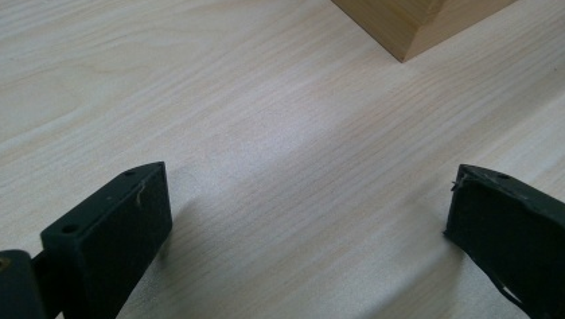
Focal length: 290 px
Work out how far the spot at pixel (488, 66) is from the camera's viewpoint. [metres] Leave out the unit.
0.128
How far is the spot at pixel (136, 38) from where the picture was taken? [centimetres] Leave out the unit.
13.8
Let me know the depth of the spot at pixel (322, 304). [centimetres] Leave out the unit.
8.7
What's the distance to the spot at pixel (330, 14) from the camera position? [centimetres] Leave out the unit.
14.4
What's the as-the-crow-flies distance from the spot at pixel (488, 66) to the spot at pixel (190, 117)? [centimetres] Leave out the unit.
13.1
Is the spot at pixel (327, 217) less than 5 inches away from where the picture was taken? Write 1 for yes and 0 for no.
1
